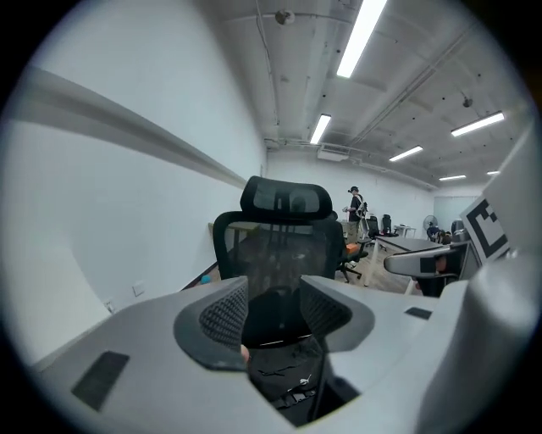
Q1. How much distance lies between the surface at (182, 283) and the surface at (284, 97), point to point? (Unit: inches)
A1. Roughly 136.9 in.

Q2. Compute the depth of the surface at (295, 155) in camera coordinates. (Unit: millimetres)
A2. Roughly 4155 mm.

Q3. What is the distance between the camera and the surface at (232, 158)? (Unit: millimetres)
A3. Roughly 1751 mm.

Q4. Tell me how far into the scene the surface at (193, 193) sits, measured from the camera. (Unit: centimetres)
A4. Roughly 121.2 cm.

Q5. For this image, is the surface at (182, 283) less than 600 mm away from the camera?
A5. No.

